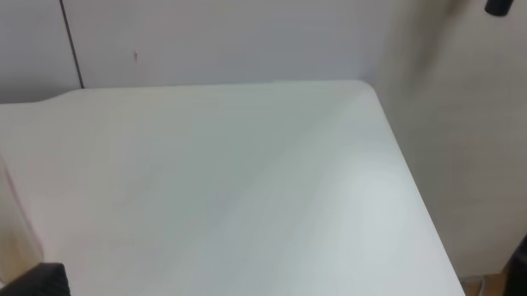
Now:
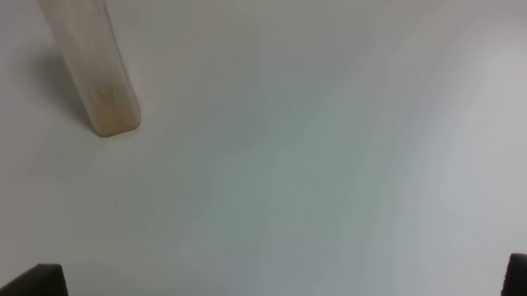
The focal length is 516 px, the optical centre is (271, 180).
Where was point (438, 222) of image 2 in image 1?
out of view
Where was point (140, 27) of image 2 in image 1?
[41, 172]
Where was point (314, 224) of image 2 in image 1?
out of view
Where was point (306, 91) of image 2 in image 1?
[199, 223]
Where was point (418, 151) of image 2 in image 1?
[298, 270]
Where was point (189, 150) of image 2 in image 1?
[91, 291]
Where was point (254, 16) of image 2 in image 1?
[150, 155]
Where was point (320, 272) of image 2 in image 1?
out of view
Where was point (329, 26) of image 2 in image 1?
[217, 159]
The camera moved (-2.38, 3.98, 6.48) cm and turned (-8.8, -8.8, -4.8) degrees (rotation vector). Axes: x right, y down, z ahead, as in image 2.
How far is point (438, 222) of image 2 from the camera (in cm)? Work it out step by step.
Same point in image 1: out of view, so can't triangulate
Estimated depth: about 38.7 cm
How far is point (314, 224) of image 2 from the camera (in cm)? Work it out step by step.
Same point in image 1: out of view, so can't triangulate
Estimated depth: about 38.7 cm
